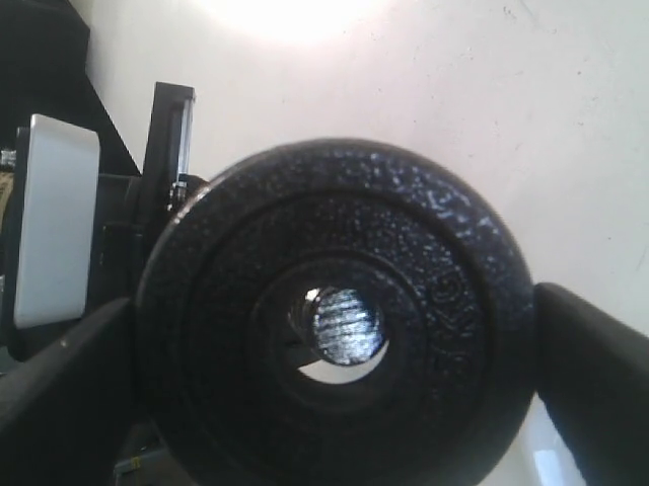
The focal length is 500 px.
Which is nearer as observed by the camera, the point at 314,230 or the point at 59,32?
the point at 314,230

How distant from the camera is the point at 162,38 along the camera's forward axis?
539 mm

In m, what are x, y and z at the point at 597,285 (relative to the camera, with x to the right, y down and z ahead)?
(0.098, 0.022, 0.181)

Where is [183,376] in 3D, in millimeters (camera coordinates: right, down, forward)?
(-26, 29, 94)

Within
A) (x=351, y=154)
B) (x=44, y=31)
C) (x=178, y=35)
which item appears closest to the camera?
(x=351, y=154)

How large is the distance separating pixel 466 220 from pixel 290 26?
29.1 cm

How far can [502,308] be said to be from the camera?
96mm

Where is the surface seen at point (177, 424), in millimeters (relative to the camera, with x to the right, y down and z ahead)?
(-28, 38, 96)

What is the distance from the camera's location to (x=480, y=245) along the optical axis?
9.5 centimetres

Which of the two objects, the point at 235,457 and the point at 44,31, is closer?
the point at 235,457

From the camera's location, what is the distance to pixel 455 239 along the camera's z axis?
9.4 centimetres

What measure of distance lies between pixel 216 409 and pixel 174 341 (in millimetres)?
15

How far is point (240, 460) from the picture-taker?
95 mm

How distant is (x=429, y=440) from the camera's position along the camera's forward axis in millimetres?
97

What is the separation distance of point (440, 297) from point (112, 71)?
2.306 ft

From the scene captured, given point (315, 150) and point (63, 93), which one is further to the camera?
point (63, 93)

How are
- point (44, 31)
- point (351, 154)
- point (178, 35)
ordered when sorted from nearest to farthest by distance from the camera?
1. point (351, 154)
2. point (178, 35)
3. point (44, 31)

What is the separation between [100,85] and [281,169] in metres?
0.732

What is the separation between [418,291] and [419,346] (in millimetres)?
11

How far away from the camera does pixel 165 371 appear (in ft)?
0.310

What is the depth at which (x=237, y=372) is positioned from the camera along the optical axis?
0.095m

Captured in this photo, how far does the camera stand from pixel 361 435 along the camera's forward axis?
0.096 m

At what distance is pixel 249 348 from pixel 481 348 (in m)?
0.044
